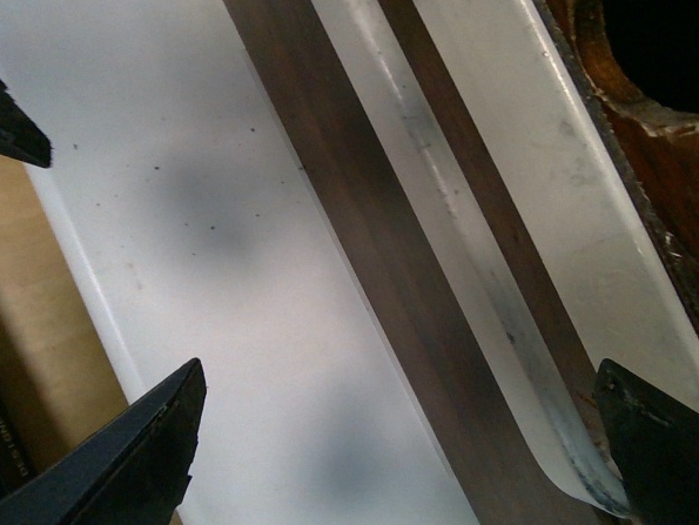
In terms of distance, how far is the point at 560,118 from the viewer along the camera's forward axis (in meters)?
0.09

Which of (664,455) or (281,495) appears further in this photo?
(281,495)

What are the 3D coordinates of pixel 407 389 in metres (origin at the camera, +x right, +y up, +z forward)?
(0.031, -0.069, 0.252)

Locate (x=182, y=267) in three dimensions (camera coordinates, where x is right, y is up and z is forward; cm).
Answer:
(-8.3, -0.2, 23.3)

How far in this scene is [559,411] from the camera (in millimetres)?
89

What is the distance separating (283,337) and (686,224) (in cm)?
18.6

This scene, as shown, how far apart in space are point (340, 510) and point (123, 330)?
13.8 cm

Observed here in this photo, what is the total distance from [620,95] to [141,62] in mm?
235

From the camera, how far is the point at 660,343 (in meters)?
0.10

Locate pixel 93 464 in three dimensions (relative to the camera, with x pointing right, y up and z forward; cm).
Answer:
(-3.8, -3.0, 6.8)

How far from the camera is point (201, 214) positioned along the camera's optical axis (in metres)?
0.24

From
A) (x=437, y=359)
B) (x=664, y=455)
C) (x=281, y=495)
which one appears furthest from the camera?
(x=281, y=495)

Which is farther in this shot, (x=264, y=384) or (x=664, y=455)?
(x=264, y=384)

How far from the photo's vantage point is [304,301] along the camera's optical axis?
24.6 centimetres

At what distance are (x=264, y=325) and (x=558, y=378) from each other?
0.558 ft

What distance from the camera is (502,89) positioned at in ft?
0.32

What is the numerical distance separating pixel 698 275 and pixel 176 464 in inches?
4.15

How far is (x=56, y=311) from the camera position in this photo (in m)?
0.87

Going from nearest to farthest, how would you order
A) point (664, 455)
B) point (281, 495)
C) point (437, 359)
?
point (664, 455)
point (437, 359)
point (281, 495)

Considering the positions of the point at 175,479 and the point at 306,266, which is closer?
the point at 175,479

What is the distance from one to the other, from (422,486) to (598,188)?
203 millimetres

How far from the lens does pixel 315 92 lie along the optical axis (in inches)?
7.78

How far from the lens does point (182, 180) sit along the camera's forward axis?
240 mm
